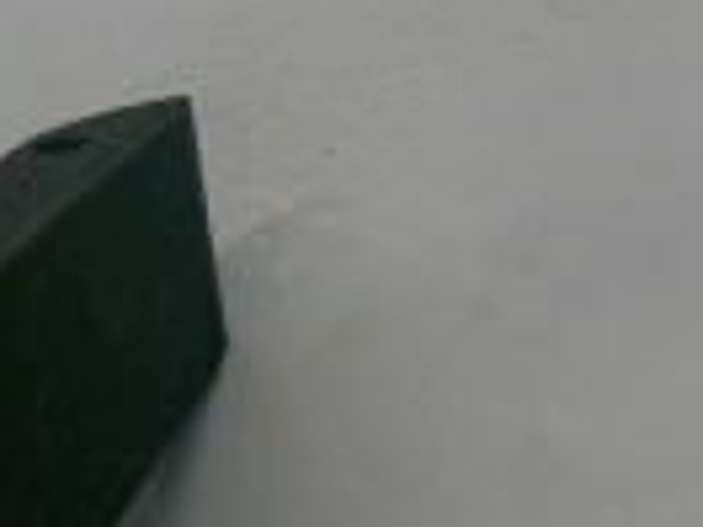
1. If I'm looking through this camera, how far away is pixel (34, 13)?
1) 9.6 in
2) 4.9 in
2) 4.9 in
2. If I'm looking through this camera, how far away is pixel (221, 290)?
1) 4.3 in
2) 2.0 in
1) 4.3 in
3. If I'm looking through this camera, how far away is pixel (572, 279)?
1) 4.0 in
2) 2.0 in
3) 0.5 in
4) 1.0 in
1) 4.0 in
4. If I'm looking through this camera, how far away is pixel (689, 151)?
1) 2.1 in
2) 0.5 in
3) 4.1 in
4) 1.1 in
3) 4.1 in
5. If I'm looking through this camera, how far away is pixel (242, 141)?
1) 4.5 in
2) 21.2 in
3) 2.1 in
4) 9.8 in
1) 4.5 in
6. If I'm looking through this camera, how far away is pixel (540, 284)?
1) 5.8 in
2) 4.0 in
2) 4.0 in
